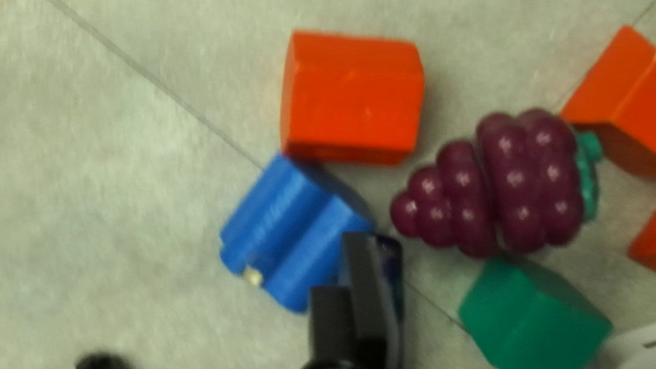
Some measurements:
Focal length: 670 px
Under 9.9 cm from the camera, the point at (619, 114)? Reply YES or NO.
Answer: NO
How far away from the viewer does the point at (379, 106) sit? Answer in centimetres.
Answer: Maybe 20.8 cm.
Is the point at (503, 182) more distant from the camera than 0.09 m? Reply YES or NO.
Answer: YES
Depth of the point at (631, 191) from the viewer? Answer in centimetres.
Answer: I'd estimate 26.7 cm.
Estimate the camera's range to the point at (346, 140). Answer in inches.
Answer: The depth is 8.2 in.
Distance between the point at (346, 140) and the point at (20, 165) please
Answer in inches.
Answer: Around 4.6 in, point to point.
